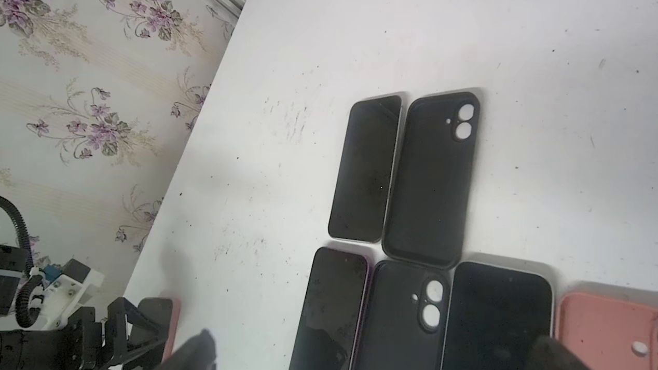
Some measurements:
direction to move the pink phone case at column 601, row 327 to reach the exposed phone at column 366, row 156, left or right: left
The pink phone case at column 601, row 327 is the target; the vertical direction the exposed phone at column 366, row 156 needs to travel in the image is down.
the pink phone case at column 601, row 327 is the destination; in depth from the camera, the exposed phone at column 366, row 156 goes closer
